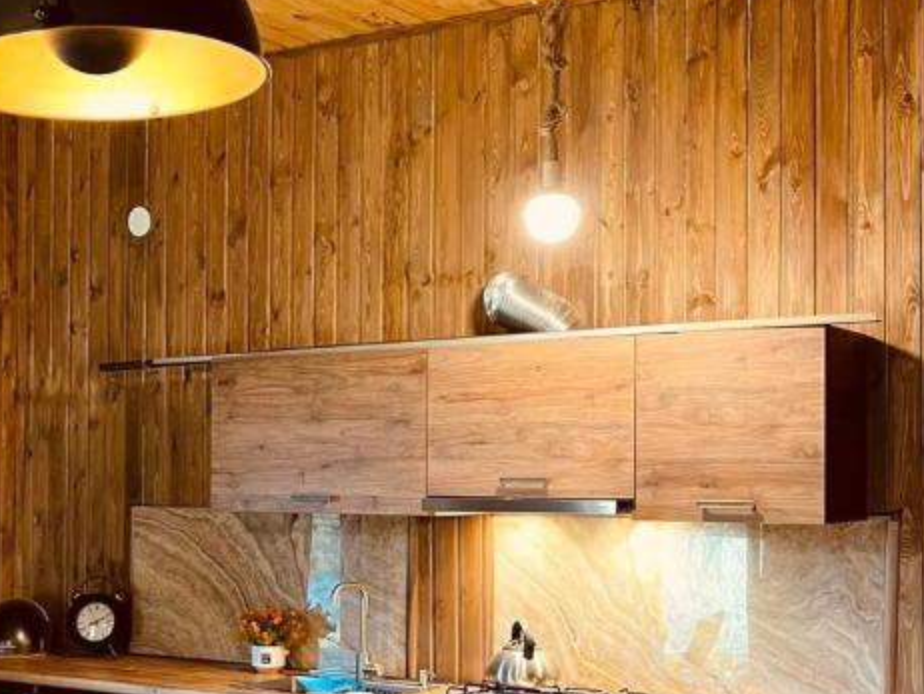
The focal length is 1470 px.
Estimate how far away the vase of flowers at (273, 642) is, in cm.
480.1
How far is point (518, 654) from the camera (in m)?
4.32
